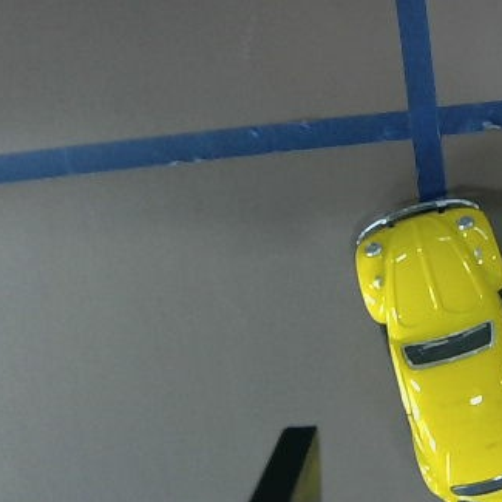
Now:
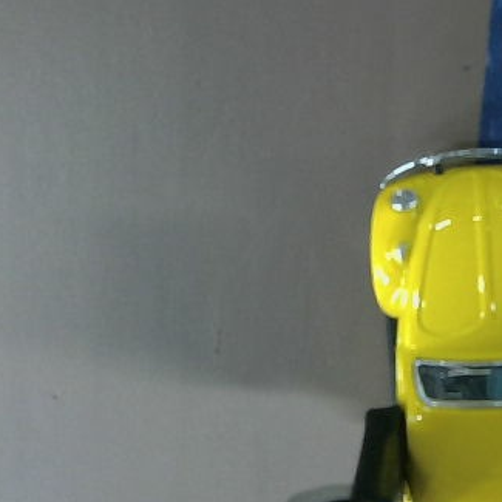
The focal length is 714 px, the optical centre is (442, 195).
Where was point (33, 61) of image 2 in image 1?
[162, 394]
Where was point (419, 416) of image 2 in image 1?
moved
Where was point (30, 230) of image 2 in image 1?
[174, 491]
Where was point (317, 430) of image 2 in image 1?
out of view
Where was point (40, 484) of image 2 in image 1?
out of view
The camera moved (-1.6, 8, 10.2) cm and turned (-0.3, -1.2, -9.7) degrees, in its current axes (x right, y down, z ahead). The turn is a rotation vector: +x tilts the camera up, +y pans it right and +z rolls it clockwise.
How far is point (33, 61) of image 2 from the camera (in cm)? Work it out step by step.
In image 1: (162, 394)
Lens distortion: small
Corrected for the turn = (162, 394) rotated by (0.3, 1.2, 9.7) degrees = (151, 340)
Parallax in y = 340 - 61 = 279 px
Pixels from centre = 340 - 195 = 145 px
Depth = (focal length × move down - pixels from centre × move ahead) / parallax = (714 × 8 - 145 × 10.2) / 279 = (5712 - 1479) / 279 = 4233 / 279 = 15.2 cm
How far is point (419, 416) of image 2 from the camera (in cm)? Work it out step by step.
In image 1: it moved, so can't triangulate
Depth by eye ≈ 14.0 cm
